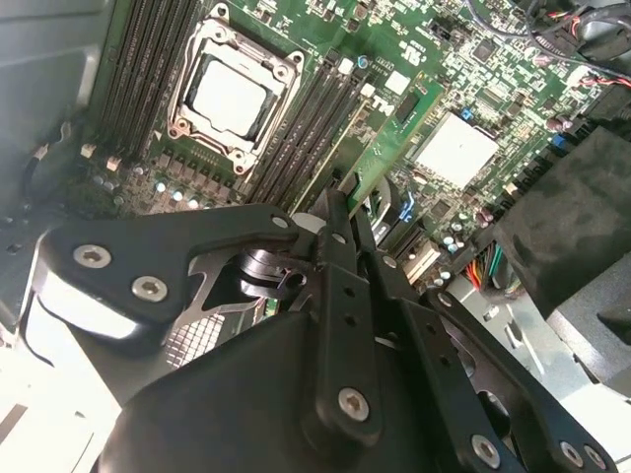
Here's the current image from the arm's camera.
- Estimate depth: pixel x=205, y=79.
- 267 mm.
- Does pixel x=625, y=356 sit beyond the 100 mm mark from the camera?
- Yes.
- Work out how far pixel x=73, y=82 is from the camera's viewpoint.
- 264 mm.
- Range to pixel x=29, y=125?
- 240 mm.
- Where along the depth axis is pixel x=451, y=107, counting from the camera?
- 273 mm.
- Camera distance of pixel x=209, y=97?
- 273 mm.
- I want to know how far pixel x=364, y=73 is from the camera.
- 261 mm.
